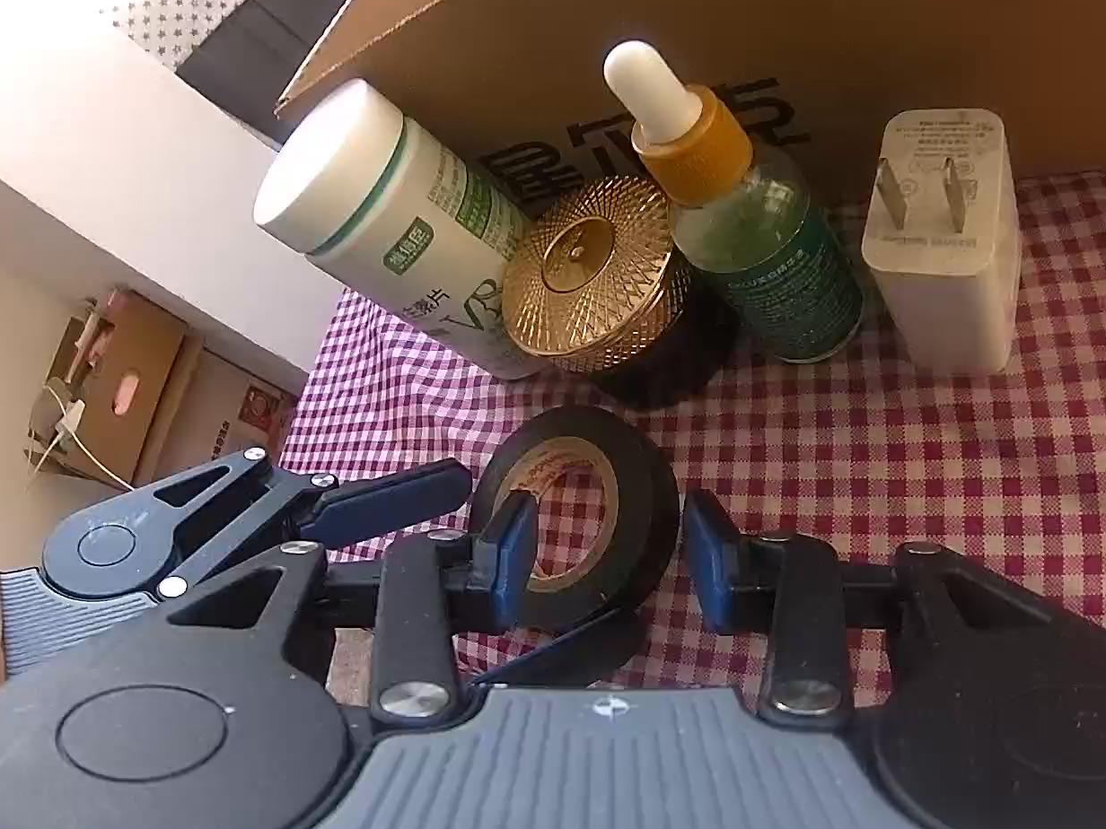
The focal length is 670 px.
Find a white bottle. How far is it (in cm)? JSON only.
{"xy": [364, 193], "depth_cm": 15.6}
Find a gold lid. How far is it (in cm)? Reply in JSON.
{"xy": [589, 294], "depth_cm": 16.5}
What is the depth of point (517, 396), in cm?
22.7
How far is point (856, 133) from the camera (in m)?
0.163
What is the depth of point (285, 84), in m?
0.973
